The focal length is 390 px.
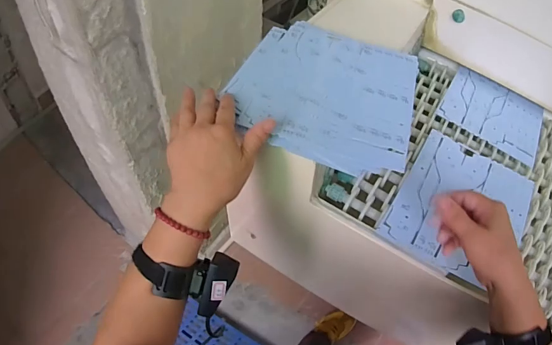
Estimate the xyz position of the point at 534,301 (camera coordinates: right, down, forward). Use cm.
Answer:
(25.2, 14.0, 31.0)

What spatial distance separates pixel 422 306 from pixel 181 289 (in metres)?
0.362

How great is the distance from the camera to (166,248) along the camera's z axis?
1.197 ft

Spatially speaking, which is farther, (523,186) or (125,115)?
(125,115)

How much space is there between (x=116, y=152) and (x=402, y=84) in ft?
1.931

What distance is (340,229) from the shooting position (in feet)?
1.643

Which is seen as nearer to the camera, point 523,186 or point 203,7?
point 523,186

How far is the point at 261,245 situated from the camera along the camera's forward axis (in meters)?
0.711

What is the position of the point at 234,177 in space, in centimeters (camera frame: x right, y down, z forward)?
(-4.1, 0.5, 38.4)

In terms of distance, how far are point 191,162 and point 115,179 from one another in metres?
0.670

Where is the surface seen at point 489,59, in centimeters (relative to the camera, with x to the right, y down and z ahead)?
(39.3, -19.0, 61.3)

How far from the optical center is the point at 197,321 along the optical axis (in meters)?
1.256

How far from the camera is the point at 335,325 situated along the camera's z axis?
1.226m

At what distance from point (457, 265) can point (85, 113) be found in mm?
742

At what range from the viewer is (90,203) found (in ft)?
4.974

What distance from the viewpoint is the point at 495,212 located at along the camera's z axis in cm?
34.0

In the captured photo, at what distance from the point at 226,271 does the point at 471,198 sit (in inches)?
10.45

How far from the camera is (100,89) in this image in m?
0.615

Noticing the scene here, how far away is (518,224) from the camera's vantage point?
0.479 metres

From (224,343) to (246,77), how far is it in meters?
1.011

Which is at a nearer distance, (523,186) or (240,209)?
(523,186)
